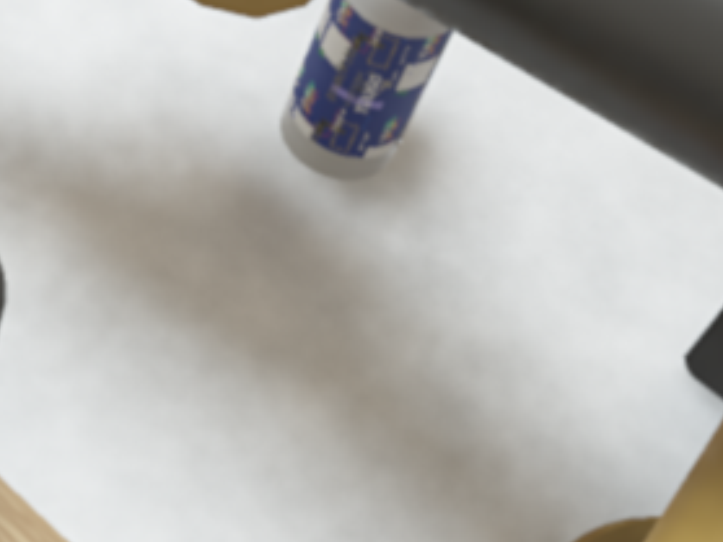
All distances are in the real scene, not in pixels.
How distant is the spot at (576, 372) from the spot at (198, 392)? 6.3 in
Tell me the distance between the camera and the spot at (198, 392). 29.2 in
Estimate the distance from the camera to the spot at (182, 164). 31.7 in
